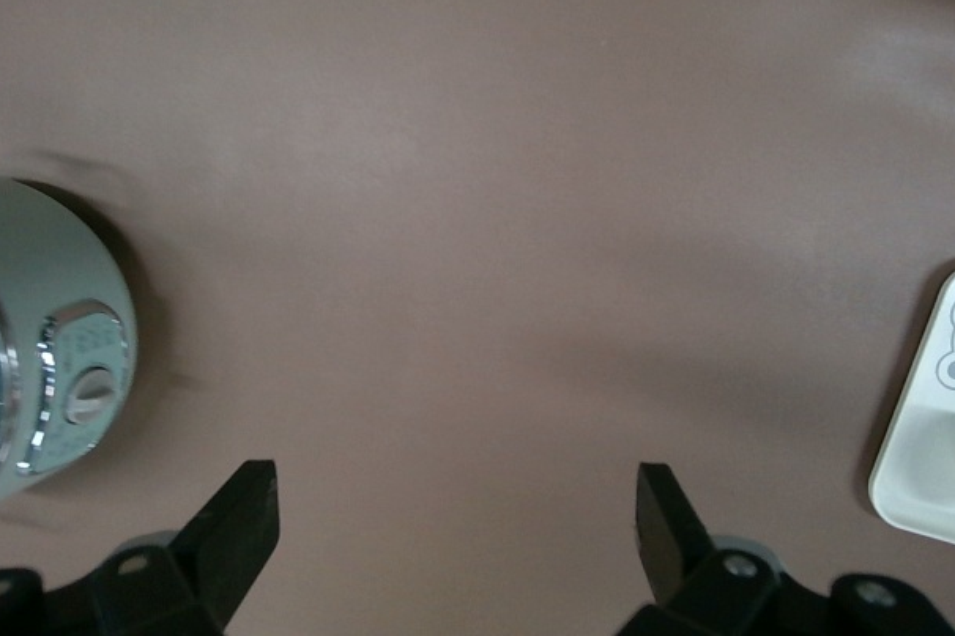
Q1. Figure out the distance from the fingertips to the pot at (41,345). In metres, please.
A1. 0.360

